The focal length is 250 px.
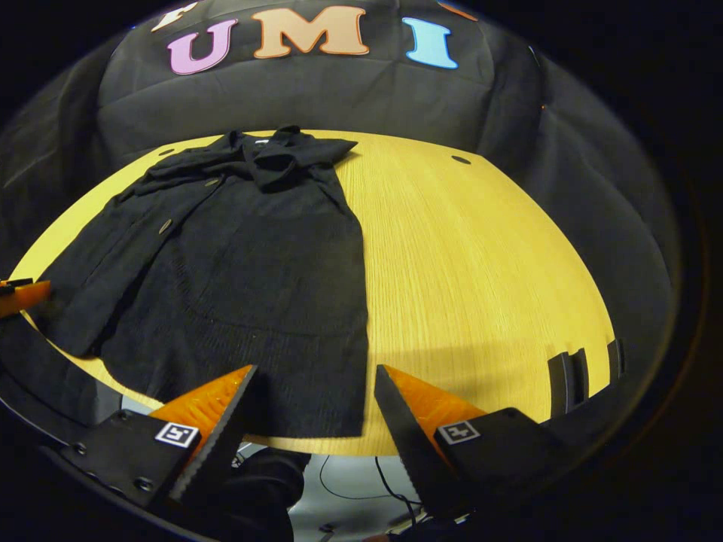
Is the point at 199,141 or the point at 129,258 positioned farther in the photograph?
the point at 199,141

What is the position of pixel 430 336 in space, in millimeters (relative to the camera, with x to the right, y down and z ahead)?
(54, 55, 180)

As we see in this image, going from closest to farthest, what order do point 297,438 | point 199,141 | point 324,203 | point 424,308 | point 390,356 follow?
point 297,438
point 390,356
point 424,308
point 324,203
point 199,141

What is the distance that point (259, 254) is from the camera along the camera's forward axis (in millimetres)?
212

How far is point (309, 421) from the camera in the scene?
0.395 ft

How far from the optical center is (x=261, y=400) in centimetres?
12.3

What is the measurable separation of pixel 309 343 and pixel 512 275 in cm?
24.1

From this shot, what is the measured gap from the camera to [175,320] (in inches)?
5.79

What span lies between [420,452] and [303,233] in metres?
0.228

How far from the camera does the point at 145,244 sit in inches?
7.60

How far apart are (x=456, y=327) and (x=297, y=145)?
47.7 centimetres

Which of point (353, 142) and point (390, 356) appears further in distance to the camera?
point (353, 142)

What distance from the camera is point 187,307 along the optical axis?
157 millimetres

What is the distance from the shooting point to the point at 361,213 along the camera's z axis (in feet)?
0.977

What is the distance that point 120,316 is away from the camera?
0.131 meters

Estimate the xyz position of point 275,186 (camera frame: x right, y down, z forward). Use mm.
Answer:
(-107, -129, 295)

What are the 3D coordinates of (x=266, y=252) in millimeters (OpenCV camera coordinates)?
(-86, -21, 215)

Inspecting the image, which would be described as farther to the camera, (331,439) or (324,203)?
(324,203)

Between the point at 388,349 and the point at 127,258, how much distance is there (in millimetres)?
274

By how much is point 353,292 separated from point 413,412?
12.2 centimetres

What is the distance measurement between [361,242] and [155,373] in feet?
0.727

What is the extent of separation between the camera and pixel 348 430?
0.394 feet

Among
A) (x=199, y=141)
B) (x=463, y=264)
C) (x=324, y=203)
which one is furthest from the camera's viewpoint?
(x=199, y=141)
